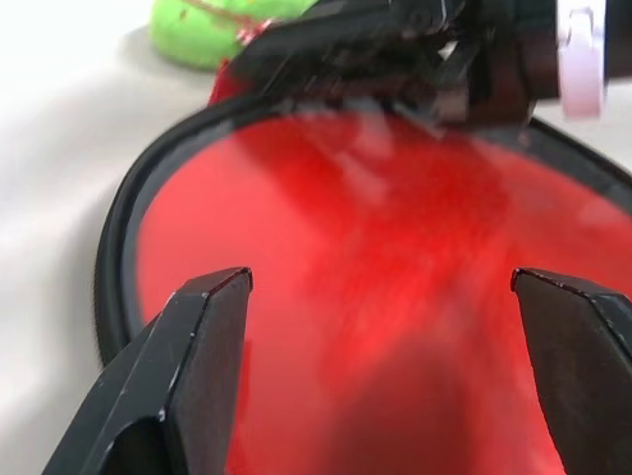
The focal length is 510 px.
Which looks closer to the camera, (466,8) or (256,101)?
(466,8)

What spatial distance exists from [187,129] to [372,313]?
0.084 meters

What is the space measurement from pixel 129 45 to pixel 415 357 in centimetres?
18.1

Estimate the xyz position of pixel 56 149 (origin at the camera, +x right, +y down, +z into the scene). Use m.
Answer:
(-0.086, -0.030, 0.172)

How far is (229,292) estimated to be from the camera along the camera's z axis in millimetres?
89

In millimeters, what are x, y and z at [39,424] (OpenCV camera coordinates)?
(-63, 43, 117)

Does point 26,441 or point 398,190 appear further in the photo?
point 398,190

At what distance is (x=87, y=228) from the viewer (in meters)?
0.152

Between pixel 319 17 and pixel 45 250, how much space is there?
0.105 m

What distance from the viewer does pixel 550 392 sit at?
8.5cm

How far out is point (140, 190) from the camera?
0.146 meters

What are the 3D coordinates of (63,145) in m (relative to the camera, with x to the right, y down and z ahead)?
(-0.085, -0.031, 0.174)

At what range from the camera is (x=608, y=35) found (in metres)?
0.113

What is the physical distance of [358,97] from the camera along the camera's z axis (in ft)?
0.558

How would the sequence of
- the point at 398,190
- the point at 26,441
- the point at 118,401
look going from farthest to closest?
the point at 398,190
the point at 26,441
the point at 118,401

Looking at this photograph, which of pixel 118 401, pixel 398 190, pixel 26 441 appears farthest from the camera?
pixel 398 190

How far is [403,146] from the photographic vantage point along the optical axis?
176 millimetres

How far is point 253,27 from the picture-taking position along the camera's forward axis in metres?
0.202

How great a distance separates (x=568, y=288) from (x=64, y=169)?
0.152 metres

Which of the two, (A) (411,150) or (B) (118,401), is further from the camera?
(A) (411,150)

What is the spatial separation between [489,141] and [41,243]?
6.06 inches

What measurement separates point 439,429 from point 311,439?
0.093ft

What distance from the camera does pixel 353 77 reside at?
0.163 meters
